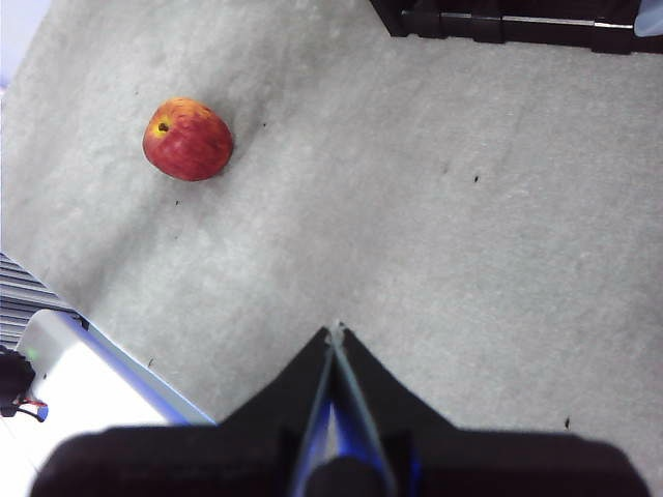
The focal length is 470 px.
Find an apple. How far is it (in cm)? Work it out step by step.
Position in the image: (188, 140)
Endpoints: (171, 176), (205, 107)
Size in the image = √((205 - 171)² + (176 - 107)²) = 77 px
Real size ≈ 7.0 cm
Depth = focal length · real size / size in the image = 470 · 7.0 / 77 = 42.7 cm
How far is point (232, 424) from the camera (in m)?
0.077
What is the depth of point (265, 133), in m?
0.445
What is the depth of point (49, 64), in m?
0.697
